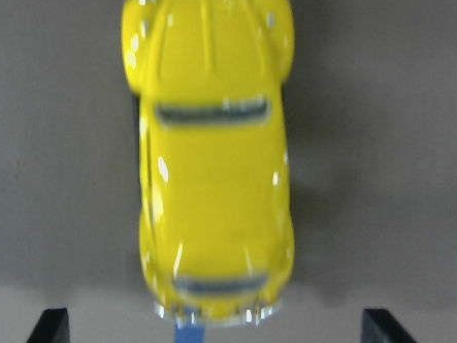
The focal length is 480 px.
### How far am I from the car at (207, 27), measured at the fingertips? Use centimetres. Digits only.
9.8

